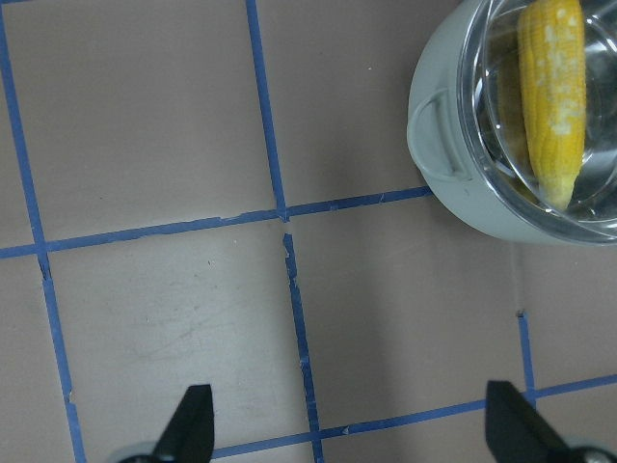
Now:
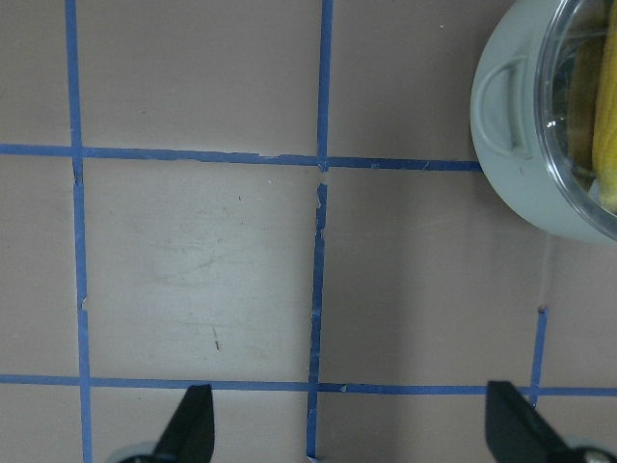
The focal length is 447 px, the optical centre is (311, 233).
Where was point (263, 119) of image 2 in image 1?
[218, 183]
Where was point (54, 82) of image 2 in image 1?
[8, 185]
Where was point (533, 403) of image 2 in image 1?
[533, 405]
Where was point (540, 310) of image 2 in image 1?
[518, 314]
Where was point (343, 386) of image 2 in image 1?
[345, 428]
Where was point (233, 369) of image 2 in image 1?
[233, 434]
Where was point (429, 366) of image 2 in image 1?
[425, 390]
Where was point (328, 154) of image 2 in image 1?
[286, 205]
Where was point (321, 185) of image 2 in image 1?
[285, 235]
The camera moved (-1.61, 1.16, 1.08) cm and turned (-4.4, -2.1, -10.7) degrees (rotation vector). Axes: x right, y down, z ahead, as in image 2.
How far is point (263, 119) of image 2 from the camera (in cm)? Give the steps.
Same point in image 1: (218, 183)
Lens distortion: small
With the camera's turn undone = (218, 183) rotated by (4.4, 2.1, 10.7) degrees = (248, 133)
Disparity in x = 248 - 263 = -15 px
Pixels from centre = 248 - 311 = -63 px
Depth = (focal length * move right - pixels from centre * move ahead) / disparity = (447 * (-1.61) - (-63) * 1.08) / (-15) = (-719.67 - (-68.04)) / (-15) = -651.63 / (-15) = 43.4 cm
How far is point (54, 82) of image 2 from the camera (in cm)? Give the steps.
Same point in image 1: (8, 185)
Lens distortion: small
With the camera's turn undone = (8, 185) rotated by (4.4, 2.1, 10.7) degrees = (44, 98)
Disparity in y = 98 - 82 = 16 px
Pixels from centre = 98 - 233 = -135 px
Depth = (focal length * move down - pixels from centre * move ahead) / disparity = (447 * 1.16 - (-135) * 1.08) / 16 = (518.52 - (-145.8)) / 16 = 664.32 / 16 = 41.5 cm
